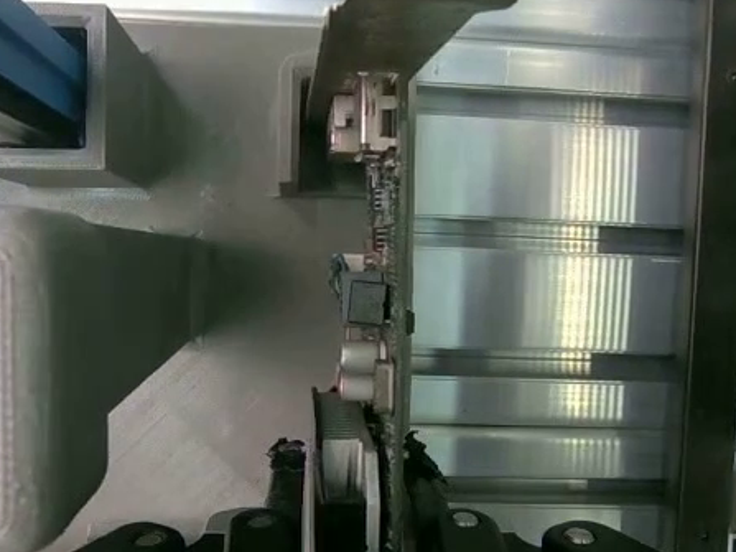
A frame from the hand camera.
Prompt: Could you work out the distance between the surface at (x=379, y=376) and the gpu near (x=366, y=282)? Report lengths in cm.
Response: 1.8 cm

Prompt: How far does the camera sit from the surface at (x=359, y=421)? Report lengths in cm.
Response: 13.2 cm

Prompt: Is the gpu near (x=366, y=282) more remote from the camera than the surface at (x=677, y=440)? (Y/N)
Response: N

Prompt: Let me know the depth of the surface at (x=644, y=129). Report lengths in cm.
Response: 20.5 cm

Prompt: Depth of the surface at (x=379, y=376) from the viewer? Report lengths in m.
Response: 0.124 m

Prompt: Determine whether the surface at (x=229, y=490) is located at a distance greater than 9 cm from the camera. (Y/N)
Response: Y

